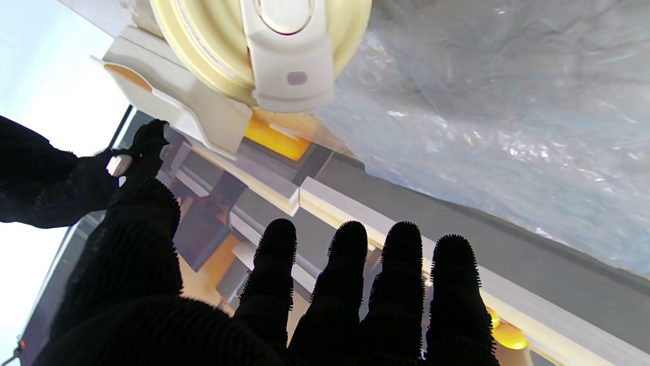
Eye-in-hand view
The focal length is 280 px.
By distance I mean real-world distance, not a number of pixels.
Operator: how far is it pixel (432,59) to pixel (243,280)
Tell me briefly.
Robot: Straight line: 57.5 centimeters.
Operator: depth of pixel (432,59)
Tell me briefly.
Robot: I'd estimate 17.6 centimeters.
Operator: What's the camera's distance to pixel (317,114)? Tell me briefly.
Robot: 43.8 centimeters.
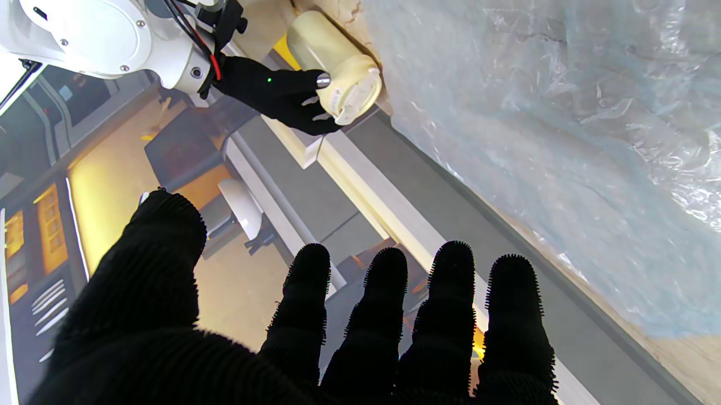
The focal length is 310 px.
Operator: how far is it pixel (98,93) to pixel (564,199)
Tell me briefly.
Robot: Straight line: 107.4 centimeters.
Operator: depth of pixel (411,30)
Tell me briefly.
Robot: I'd estimate 27.7 centimeters.
Operator: What's the camera's distance to pixel (564,199)? Tell me briefly.
Robot: 27.1 centimeters.
